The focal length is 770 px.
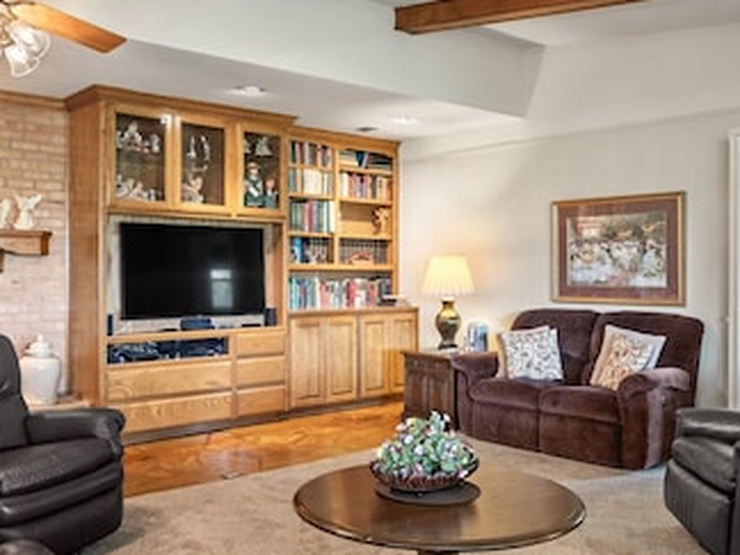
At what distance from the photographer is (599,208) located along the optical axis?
20.1 ft

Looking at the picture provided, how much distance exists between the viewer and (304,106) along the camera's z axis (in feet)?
19.2

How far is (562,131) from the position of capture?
20.8 feet

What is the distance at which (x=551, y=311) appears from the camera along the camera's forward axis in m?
6.16

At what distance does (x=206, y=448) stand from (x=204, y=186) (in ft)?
6.41

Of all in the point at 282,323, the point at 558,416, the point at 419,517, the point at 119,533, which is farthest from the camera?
the point at 282,323

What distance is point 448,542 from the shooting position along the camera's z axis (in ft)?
7.58

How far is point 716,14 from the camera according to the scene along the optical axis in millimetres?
5100

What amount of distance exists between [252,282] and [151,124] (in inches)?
59.3

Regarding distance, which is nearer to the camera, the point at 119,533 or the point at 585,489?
the point at 119,533

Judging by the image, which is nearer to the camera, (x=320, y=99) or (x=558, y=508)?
(x=558, y=508)

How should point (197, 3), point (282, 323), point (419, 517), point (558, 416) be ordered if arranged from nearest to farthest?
point (419, 517) < point (197, 3) < point (558, 416) < point (282, 323)

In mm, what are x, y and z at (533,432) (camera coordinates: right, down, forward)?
(1121, 1068, 5363)

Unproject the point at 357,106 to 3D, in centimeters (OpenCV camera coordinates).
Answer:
(-10, -130, 587)

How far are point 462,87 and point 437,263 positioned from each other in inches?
60.8

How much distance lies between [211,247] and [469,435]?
2444 mm

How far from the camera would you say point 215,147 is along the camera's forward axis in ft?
19.4

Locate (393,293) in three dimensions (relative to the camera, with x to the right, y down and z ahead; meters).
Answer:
(0.23, 0.16, 7.63)

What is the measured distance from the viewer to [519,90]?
646 cm

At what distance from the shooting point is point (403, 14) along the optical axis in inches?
210

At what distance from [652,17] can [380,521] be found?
13.7 feet

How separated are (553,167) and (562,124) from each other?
359mm

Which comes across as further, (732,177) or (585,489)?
(732,177)
